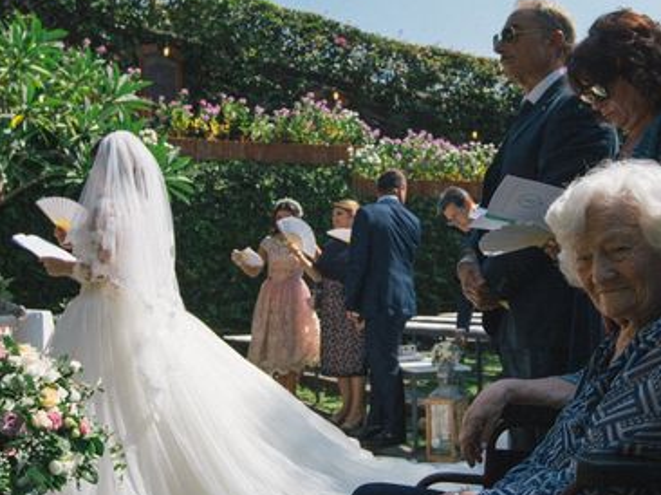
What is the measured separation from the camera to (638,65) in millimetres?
2904

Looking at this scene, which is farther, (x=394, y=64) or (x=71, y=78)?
(x=394, y=64)

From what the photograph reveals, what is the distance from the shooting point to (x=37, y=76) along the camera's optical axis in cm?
859

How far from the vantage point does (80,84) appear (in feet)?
29.0

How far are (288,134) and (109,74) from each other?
10.1ft

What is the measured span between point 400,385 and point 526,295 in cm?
425

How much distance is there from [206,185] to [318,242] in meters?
1.70

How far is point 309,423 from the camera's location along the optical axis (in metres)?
5.20

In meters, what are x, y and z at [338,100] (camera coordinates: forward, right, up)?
(14.57, 0.13, 2.24)

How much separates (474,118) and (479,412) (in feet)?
49.2

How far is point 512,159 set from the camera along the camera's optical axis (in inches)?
143

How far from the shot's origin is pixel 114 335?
464 centimetres

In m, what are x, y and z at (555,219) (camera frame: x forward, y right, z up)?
(2.32, 0.55, 0.07)

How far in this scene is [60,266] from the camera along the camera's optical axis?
4.76 metres

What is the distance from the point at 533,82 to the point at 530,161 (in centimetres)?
36

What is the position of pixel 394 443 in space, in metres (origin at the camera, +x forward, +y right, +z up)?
(7.43, 0.50, -1.51)

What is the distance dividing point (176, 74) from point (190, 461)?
1054 centimetres

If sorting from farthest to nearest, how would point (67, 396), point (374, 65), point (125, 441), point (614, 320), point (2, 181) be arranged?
point (374, 65) → point (2, 181) → point (125, 441) → point (67, 396) → point (614, 320)

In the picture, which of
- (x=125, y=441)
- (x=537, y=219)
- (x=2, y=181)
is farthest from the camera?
(x=2, y=181)

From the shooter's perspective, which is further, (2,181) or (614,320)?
(2,181)

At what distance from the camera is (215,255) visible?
11.0 m

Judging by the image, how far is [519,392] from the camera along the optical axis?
2.70m

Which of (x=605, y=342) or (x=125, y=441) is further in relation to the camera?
(x=125, y=441)
